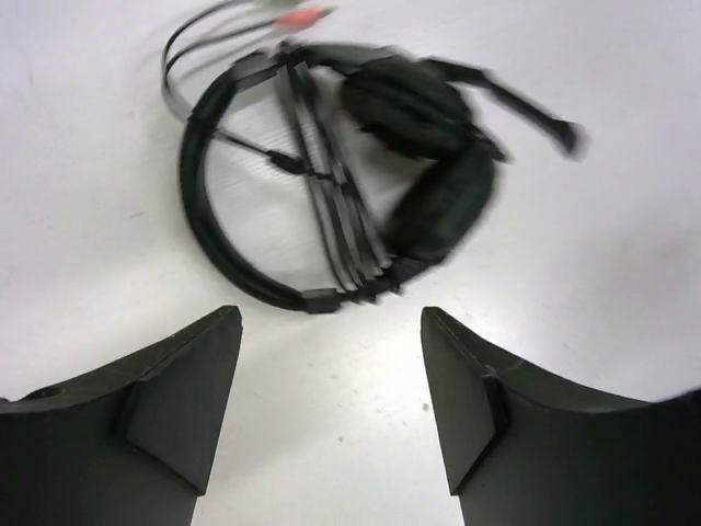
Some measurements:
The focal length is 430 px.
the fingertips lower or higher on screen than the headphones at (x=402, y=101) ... Lower
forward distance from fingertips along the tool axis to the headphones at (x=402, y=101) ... 148 millimeters
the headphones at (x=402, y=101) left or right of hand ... Right
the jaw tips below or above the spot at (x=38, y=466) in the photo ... Above
